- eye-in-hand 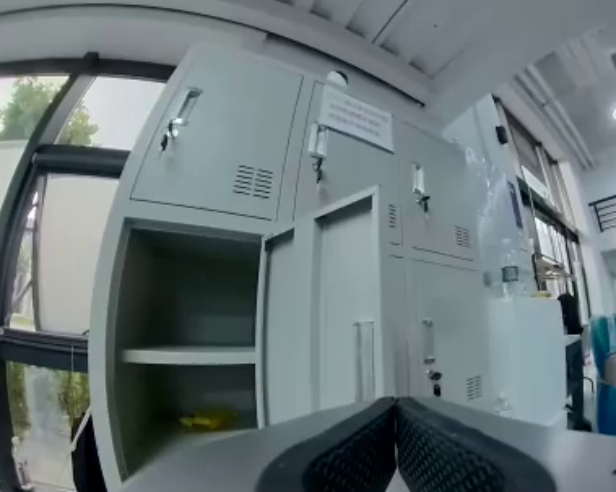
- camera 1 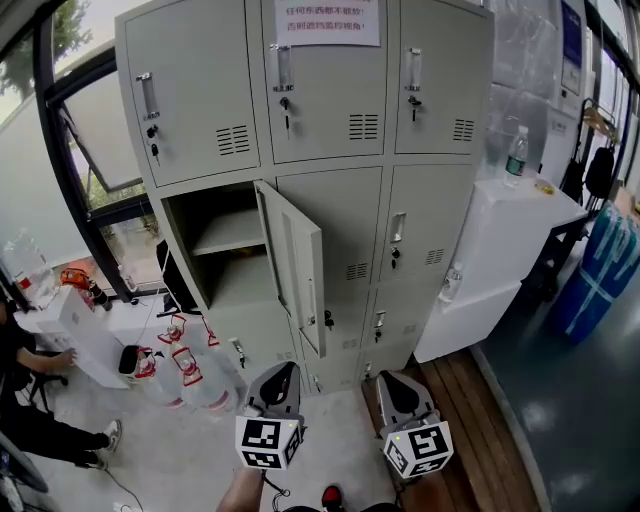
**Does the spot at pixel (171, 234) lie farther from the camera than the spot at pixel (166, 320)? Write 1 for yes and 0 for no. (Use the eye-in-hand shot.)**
0

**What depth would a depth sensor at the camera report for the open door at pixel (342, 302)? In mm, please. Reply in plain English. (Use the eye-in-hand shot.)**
Roughly 275 millimetres from the viewpoint.

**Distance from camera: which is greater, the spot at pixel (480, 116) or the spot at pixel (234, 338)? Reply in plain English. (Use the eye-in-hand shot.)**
The spot at pixel (480, 116) is deeper.

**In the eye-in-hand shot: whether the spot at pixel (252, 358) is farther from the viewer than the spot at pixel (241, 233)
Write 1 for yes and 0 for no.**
0

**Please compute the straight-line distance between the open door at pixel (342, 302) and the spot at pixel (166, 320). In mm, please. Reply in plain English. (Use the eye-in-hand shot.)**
About 642 millimetres, straight-line.

